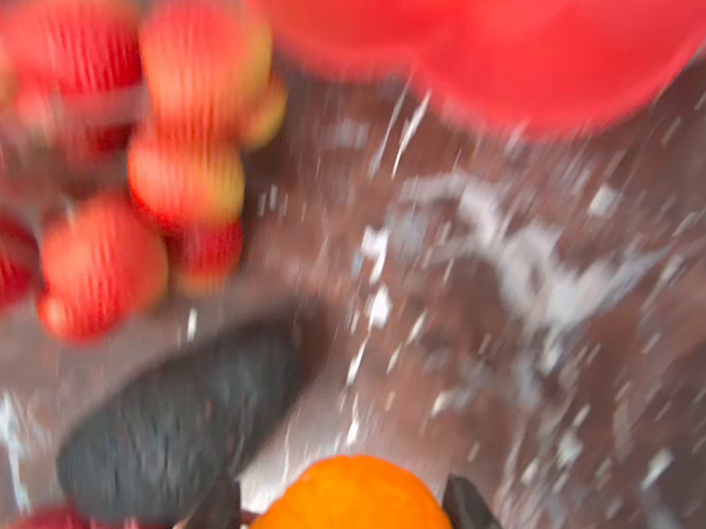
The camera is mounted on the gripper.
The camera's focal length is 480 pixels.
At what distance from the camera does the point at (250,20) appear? 13.5 centimetres
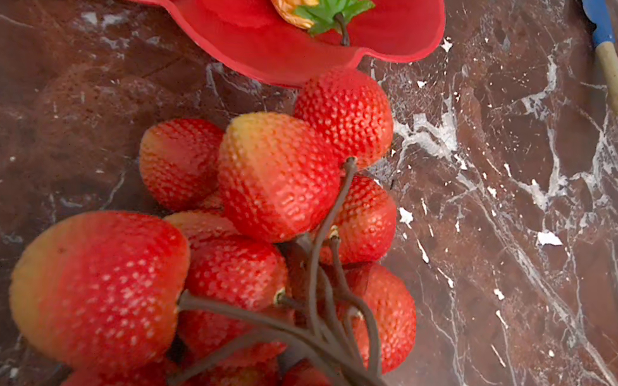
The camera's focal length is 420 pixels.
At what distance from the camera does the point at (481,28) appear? 33.7 centimetres
